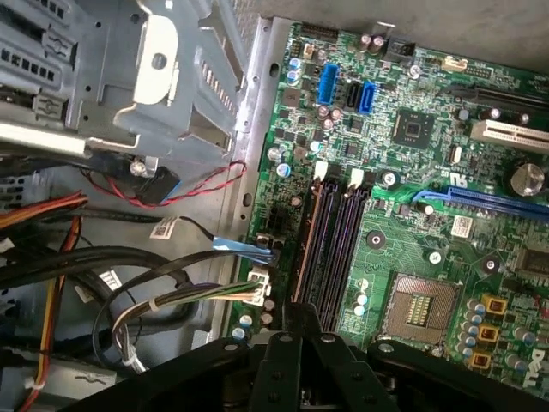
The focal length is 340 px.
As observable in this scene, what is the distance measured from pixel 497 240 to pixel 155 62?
0.744ft

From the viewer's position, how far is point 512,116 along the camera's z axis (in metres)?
0.200

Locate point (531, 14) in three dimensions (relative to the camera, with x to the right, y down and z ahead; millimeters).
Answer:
(120, -91, 157)

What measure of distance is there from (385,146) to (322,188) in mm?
49

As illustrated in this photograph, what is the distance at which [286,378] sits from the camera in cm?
8.6

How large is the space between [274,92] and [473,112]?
12.3 cm

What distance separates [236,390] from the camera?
10.2 centimetres

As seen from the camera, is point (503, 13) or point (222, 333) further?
point (222, 333)

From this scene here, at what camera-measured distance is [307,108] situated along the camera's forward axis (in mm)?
208

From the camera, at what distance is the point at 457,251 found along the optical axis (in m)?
0.215

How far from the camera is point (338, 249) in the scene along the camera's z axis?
209mm

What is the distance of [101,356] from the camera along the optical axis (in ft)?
0.603

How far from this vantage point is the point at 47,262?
0.527 feet

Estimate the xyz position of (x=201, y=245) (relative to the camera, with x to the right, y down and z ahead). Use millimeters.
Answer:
(-50, 24, 229)

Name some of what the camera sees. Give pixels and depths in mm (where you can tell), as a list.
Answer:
- ram (308,249): 205 mm
- white latch (322,170): 192 mm
- metal drive cage (172,77)

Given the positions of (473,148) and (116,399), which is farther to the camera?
(473,148)

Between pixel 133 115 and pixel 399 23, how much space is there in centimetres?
17.0

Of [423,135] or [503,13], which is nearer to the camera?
[503,13]
